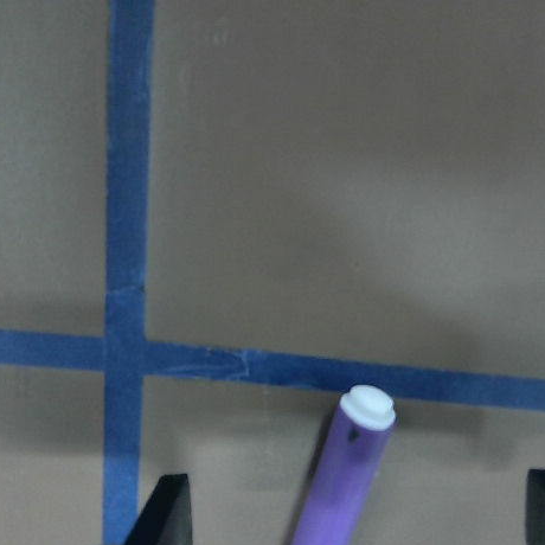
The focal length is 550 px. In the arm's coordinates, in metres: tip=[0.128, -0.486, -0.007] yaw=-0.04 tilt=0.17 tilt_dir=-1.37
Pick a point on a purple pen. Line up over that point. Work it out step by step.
Purple pen: pixel (363, 420)
Going straight down, the gripper lands at: (355, 483)
Gap right in the image ≈ 0.001 m
Gap up in the image ≈ 0.027 m
Image right, in the arm's axes = (cos(yaw), sin(yaw)) = (cos(-0.04), sin(-0.04)) = (0.999, -0.040)
Image up, in the arm's axes = (-sin(yaw), cos(yaw)) = (0.040, 0.999)
Move = gap right · image right + gap up · image up = 0.001 · (0.999, -0.040) + 0.027 · (0.040, 0.999) = (0.002, 0.027) m
New position = tip + move = (0.128, -0.486) + (0.002, 0.027) = (0.130, -0.459) m
Distance to move = √(0.002² + 0.027²) = 0.027 m
Lined up before the move (within 0.02 m)? 0.027 ≥ 0.02, so no
